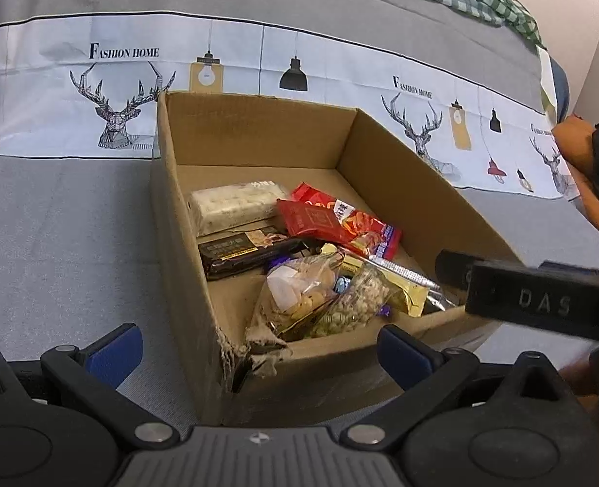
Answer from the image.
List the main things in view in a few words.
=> cardboard box, wrapped snacks, gripper jaws, deer-print cloth
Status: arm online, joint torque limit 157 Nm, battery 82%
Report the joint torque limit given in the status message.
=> 157 Nm
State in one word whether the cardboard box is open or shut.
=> open
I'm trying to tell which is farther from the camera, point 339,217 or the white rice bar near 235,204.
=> point 339,217
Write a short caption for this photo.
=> Assorted packaged snacks in a cardboard box
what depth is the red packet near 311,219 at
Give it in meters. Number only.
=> 0.382
